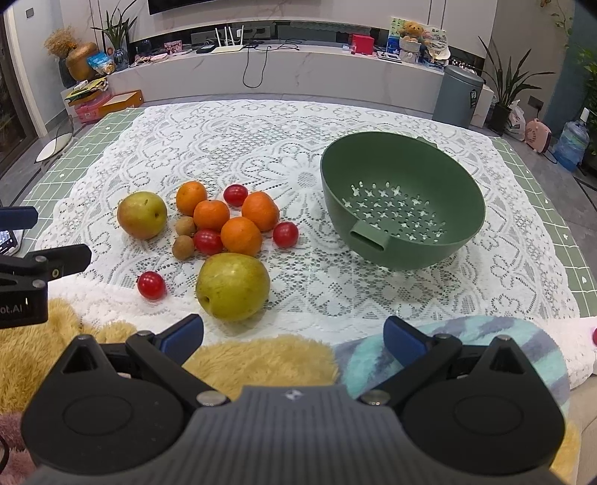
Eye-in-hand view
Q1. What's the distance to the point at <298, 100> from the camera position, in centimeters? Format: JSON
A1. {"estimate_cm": 158}

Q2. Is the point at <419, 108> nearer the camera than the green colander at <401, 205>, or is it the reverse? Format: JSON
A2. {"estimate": "green colander at <401, 205>"}

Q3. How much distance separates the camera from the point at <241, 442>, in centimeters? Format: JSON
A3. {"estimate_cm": 4}

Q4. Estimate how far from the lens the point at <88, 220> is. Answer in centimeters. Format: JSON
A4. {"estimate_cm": 36}

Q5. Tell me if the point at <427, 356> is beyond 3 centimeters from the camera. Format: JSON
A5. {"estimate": true}

